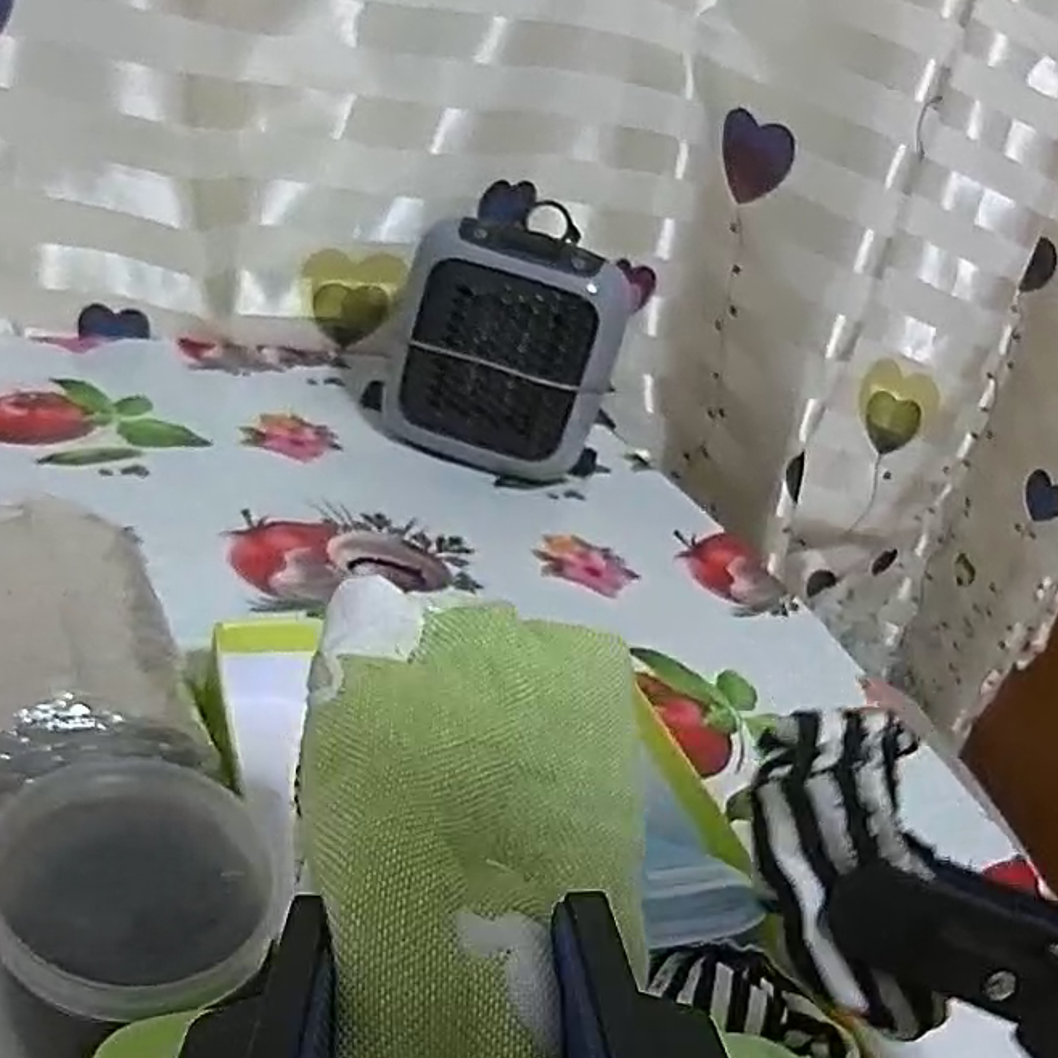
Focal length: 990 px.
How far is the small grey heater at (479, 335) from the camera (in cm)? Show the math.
True size ~ 11.9 cm
Opposite edges: (398, 308), (610, 378)
Apparent size = sqrt((610 - 398)**2 + (378 - 308)**2) = 223 px
Distance from the camera = focal length * true size / apparent size = 990 * 11.9 / 223 = 52.8 cm
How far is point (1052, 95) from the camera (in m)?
0.549
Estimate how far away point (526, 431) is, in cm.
52.5
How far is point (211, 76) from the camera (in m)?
0.470
